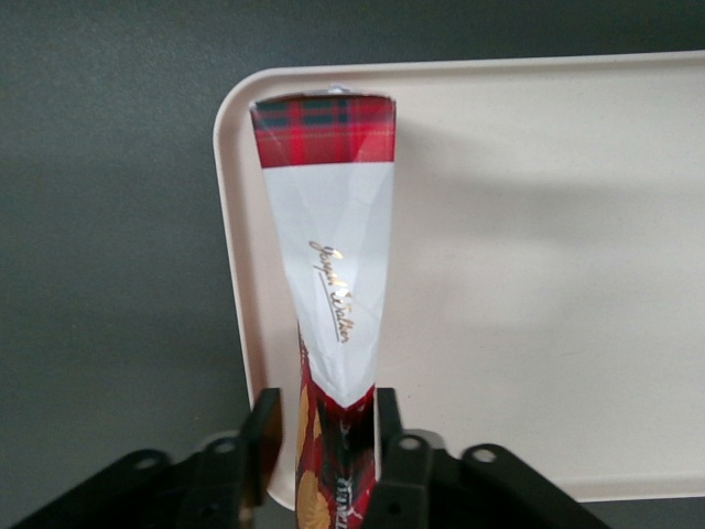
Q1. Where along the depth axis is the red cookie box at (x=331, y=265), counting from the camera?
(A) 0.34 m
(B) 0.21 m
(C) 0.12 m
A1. (C)

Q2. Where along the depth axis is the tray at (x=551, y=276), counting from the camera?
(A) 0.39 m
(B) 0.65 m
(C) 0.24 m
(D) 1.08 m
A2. (C)

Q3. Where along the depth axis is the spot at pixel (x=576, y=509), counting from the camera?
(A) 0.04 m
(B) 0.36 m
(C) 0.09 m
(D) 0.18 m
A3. (C)

